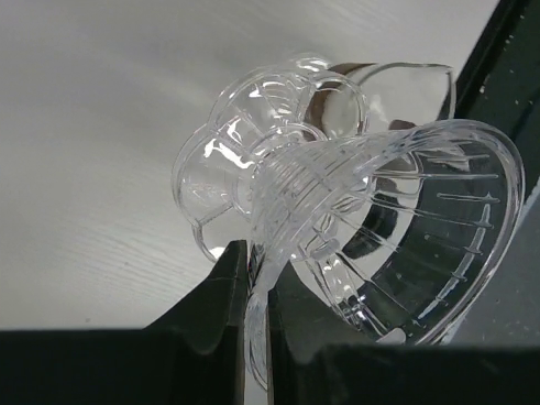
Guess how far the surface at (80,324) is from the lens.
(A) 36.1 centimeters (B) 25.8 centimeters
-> A
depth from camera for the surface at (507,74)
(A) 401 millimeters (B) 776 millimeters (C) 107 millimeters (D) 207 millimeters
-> A
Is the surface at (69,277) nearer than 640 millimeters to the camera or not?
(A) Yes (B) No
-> A
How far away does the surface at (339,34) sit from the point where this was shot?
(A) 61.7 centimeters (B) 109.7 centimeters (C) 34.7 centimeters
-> C
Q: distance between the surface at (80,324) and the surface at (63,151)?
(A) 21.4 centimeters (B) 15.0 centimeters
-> B
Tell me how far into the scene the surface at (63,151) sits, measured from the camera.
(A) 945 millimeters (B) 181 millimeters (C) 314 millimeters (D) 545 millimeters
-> C
